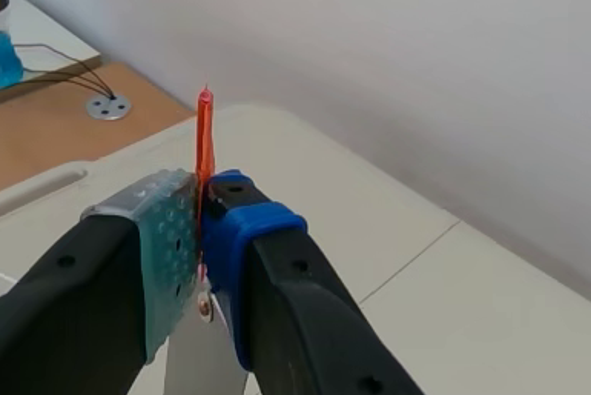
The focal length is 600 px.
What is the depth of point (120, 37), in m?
1.10
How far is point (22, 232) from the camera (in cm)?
49.5
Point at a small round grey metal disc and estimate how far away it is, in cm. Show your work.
Position in the image: (102, 108)
Opposite edges: (86, 106), (131, 106)
Size in the image = 131 - 86 = 45 px
True size ~ 7.5 cm
Depth = focal length * true size / size in the image = 600 * 7.5 / 45 = 100.0 cm
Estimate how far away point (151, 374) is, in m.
0.41
